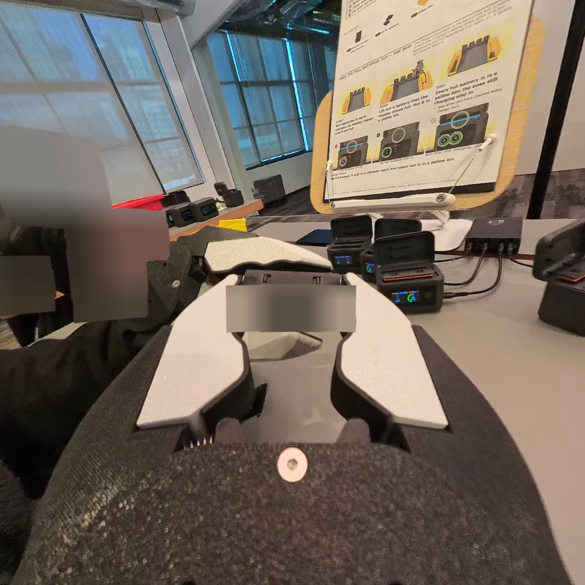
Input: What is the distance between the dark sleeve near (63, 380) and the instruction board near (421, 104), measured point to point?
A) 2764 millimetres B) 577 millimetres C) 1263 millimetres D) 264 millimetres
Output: B)
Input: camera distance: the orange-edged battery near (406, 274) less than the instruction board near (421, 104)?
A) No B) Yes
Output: B)
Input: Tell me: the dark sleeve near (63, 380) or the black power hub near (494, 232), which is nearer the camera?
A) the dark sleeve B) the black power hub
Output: A)
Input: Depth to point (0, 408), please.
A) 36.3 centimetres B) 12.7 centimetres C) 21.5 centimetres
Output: C)
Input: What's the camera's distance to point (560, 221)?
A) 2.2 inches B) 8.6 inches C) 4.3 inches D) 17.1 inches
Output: D)
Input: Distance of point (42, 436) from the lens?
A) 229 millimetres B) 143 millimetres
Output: A)
